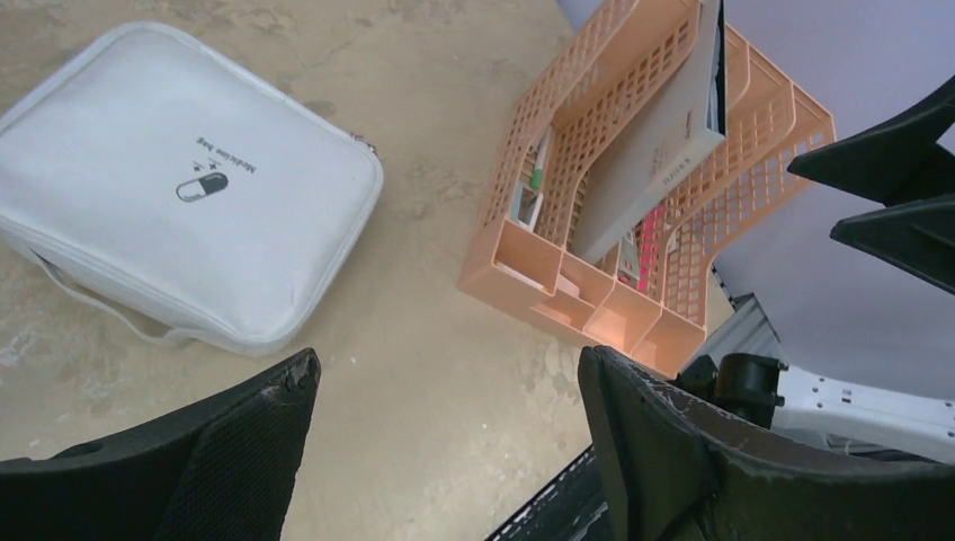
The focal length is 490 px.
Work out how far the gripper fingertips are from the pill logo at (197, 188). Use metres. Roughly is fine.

0.35 metres.

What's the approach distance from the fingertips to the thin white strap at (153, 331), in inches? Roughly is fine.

7 inches.

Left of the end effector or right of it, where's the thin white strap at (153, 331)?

Left.

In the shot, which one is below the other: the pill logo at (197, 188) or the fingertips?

The fingertips.

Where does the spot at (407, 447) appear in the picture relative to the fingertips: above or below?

Below.

